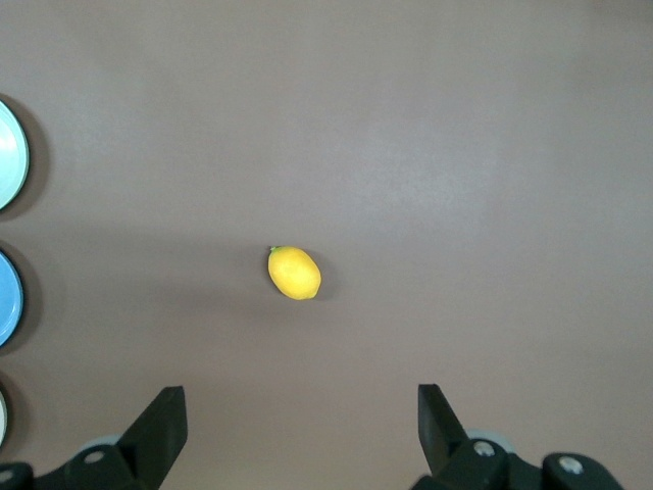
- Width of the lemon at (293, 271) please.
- 2.8 in
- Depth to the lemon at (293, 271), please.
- 21.9 in
